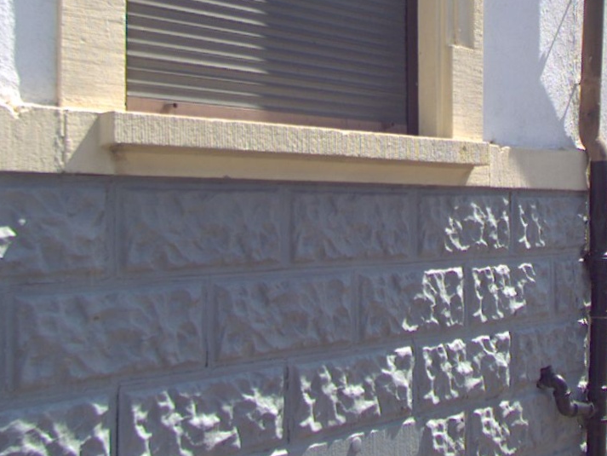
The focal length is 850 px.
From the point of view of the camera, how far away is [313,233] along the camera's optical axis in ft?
7.84

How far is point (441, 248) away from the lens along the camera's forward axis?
8.92 feet

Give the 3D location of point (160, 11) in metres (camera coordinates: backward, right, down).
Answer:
(-2.24, -0.38, -0.55)

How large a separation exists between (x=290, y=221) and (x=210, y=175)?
29cm

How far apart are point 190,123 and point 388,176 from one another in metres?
0.74

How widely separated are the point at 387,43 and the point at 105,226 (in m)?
1.26

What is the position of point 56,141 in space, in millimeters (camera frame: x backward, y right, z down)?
(-1908, -549, -186)

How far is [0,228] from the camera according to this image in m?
1.85

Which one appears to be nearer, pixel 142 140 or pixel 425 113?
pixel 142 140

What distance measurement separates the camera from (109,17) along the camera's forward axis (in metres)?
2.06

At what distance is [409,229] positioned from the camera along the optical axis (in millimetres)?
2640

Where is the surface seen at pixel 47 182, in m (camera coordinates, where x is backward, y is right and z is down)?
(-1.91, -0.57, -0.10)

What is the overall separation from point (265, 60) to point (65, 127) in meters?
0.72

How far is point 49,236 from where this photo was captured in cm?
190

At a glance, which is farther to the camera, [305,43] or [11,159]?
[305,43]

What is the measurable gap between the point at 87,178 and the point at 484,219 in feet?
4.69

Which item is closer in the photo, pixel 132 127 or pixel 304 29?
pixel 132 127

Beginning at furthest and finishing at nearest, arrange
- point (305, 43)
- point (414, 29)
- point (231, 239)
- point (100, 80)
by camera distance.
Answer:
point (414, 29) > point (305, 43) > point (231, 239) > point (100, 80)

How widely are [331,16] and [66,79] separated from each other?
3.16ft

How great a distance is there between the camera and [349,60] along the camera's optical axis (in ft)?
8.78

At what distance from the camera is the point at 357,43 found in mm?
2693

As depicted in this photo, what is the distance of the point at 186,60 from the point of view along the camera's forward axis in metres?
2.30

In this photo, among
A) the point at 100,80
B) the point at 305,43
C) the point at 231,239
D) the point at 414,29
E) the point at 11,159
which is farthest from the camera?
the point at 414,29
